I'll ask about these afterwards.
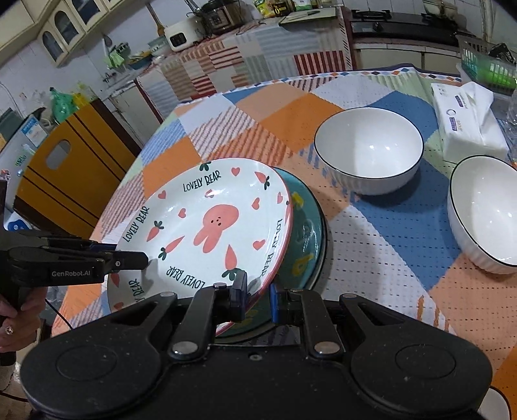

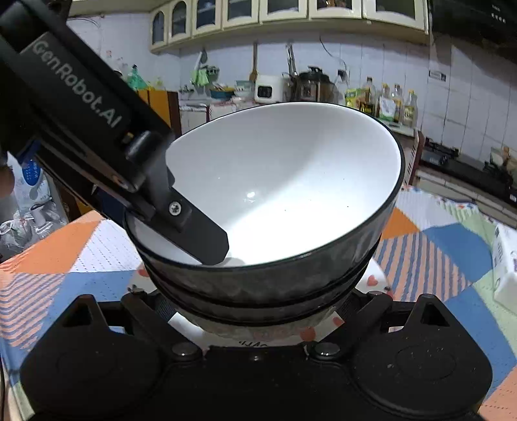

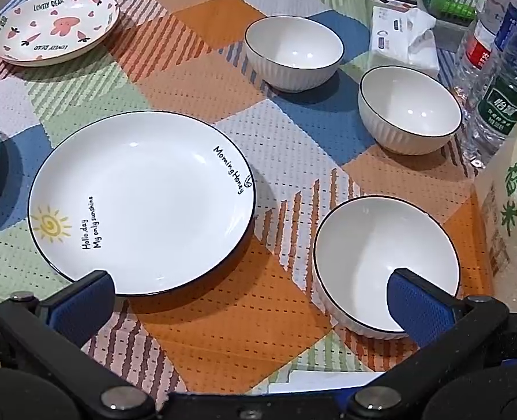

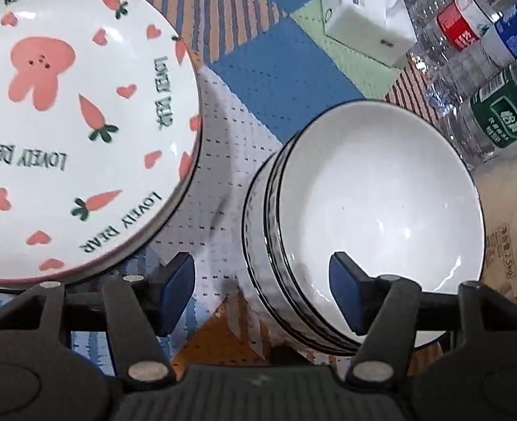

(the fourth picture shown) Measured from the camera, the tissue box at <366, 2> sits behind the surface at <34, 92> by 13.9 centimetres.
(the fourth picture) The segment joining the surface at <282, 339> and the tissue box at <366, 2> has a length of 31.3 centimetres.
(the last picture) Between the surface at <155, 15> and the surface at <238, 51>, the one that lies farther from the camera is the surface at <238, 51>.
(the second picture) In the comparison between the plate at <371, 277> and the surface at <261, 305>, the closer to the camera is the surface at <261, 305>.
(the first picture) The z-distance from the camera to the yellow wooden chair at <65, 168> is 51.8 centimetres.
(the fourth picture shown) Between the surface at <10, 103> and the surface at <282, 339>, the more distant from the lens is the surface at <282, 339>.
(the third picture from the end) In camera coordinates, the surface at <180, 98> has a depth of 221.3 centimetres.
